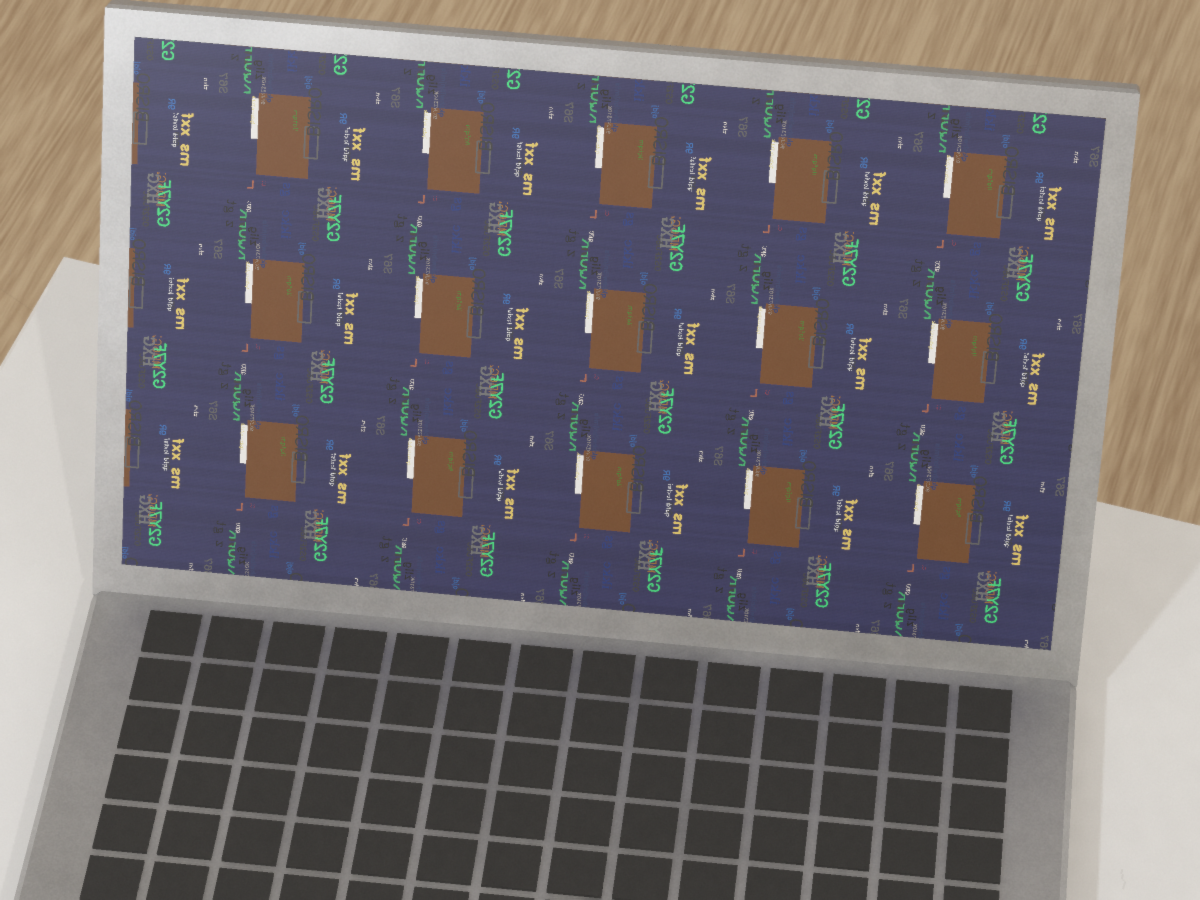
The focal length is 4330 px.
Distance of the surface at (680, 857) relative to the laptop @ (582, 469) in meters?
0.12 metres

Which is closer to the camera if you compare the laptop @ (582, 469) and the surface at (1107, 497)?
the laptop @ (582, 469)

Is the surface at (41, 328) less than 0.9 metres from the camera?
no

If I'm looking through this camera, how far away is the surface at (362, 338) in meters?
1.29 metres

Looking at this photo, what's the depth of the surface at (949, 328) in meters?
1.27 metres

